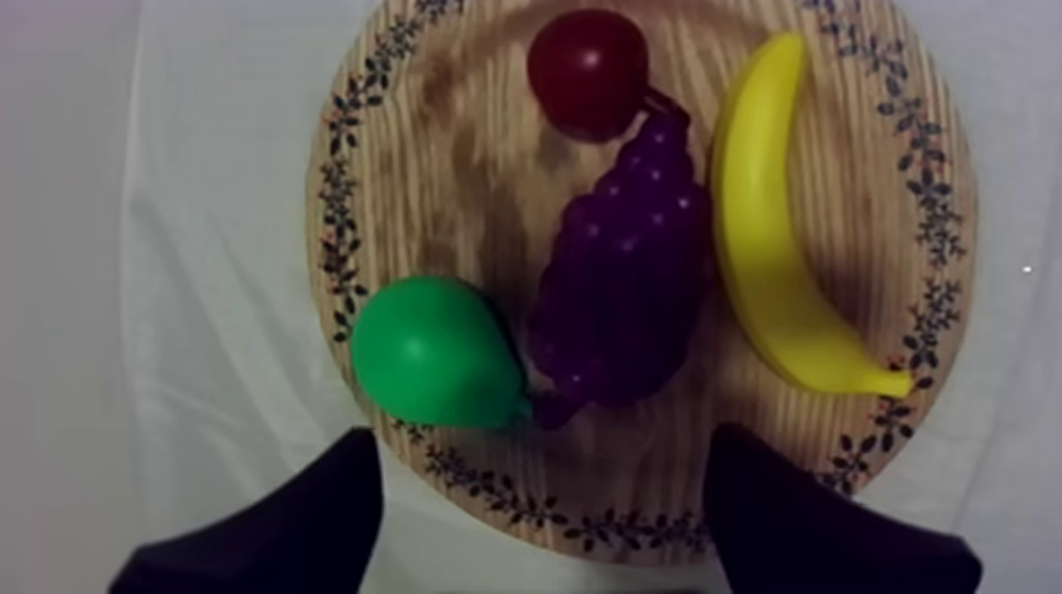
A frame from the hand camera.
**Question:** I'm about to grab the green pear. How wide is it?
**Answer:** around 7.5 cm

**Question:** Tell me the distance between the camera and the grapes.
**Answer:** around 22.8 cm

**Question:** How far away from the viewer does the green pear sit?
**Answer:** around 25.3 cm

